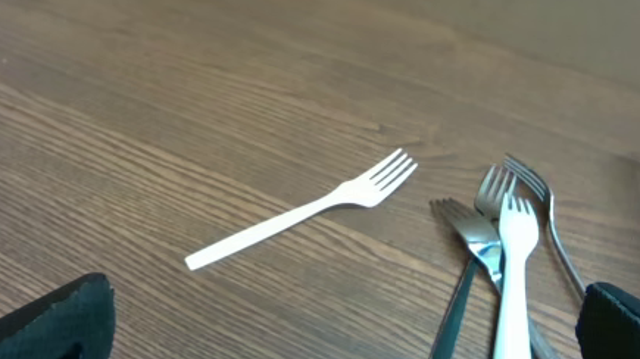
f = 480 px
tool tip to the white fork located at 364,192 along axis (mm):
216
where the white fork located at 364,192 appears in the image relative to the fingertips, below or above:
above
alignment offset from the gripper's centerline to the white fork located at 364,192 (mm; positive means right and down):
10, 118
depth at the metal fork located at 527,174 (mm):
390
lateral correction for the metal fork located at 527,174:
right
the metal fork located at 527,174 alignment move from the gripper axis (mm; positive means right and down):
145, 133
